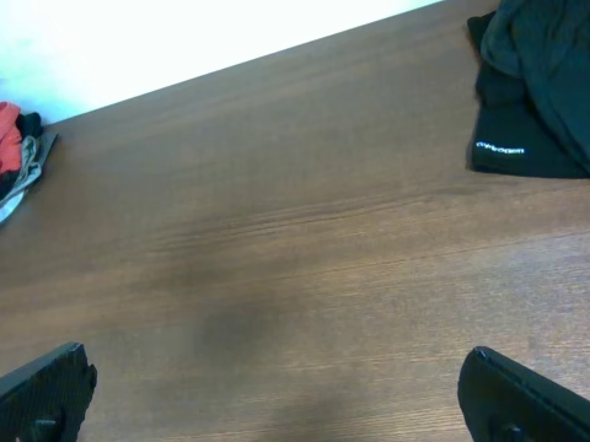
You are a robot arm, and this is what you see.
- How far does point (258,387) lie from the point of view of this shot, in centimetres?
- approx. 40.8 cm
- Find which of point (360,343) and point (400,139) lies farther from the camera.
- point (400,139)
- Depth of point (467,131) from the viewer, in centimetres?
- approx. 52.7 cm
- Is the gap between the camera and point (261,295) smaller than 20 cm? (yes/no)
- no
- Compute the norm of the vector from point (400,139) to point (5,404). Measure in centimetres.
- approx. 54.3 cm
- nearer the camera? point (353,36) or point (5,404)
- point (5,404)
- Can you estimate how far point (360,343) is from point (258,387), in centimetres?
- approx. 11.4 cm
